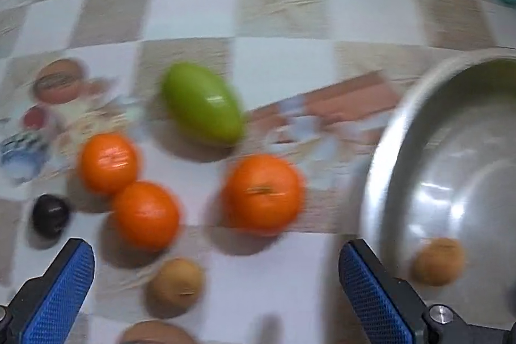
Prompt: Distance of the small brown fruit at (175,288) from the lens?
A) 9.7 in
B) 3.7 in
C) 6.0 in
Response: C

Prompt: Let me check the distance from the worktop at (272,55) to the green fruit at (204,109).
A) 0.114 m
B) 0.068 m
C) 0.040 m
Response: B

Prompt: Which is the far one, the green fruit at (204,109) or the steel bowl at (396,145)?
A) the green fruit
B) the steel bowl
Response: A

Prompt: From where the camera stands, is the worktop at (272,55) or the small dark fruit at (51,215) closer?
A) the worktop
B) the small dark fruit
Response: B

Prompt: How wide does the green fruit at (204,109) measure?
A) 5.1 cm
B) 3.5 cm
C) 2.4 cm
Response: B

